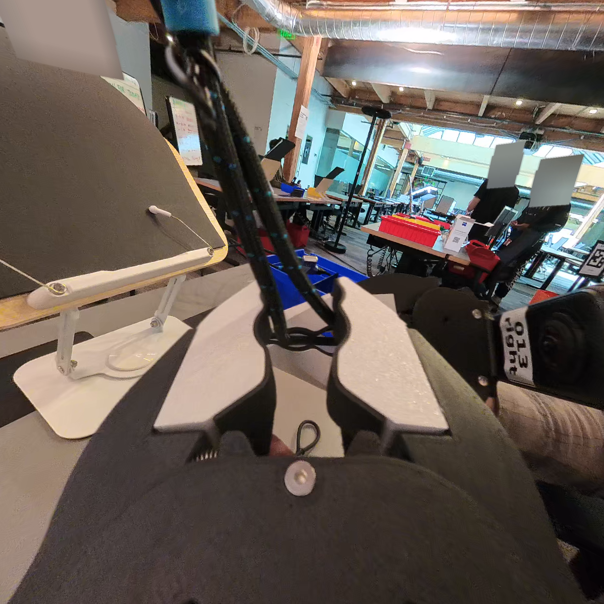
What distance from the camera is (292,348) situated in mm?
147

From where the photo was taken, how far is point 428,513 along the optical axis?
1.74 inches

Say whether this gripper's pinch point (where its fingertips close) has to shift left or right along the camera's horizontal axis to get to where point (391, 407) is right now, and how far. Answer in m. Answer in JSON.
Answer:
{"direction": "right", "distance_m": 0.023}

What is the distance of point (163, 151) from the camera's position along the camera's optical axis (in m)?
0.404

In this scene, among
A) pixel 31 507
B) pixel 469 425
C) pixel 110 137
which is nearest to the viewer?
pixel 469 425

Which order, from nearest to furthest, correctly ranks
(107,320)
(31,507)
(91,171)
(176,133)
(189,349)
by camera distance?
(189,349) < (31,507) < (91,171) < (107,320) < (176,133)

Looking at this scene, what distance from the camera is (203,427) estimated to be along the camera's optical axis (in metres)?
0.062

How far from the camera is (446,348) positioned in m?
0.156

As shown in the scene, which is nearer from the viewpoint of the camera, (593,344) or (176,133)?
(593,344)

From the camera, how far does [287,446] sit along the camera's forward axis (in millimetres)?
330

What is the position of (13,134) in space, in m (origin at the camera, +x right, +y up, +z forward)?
(-0.289, 0.167, 0.253)

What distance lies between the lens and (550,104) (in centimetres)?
491.7

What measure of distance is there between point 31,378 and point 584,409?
0.636m

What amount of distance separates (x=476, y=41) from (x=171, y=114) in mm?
3455

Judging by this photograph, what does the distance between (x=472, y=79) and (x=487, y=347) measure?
184.54 inches

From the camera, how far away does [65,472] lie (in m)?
0.255

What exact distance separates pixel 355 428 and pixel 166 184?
1.442 feet

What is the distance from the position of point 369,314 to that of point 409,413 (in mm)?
42

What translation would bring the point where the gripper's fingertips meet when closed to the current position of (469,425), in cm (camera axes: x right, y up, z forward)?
(4.1, -4.1, -8.1)

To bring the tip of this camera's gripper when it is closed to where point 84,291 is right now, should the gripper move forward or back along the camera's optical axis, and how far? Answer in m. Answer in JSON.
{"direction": "forward", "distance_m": 0.098}

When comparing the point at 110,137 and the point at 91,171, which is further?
the point at 110,137

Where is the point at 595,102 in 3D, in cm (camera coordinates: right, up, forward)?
(327.5, 222.2, 282.6)

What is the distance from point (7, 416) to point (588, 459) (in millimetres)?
610

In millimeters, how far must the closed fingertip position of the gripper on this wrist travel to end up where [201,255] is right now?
271

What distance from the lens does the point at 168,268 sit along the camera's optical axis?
0.318 metres

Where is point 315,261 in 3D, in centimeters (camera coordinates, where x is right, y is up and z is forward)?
(3.3, 9.9, 61.7)
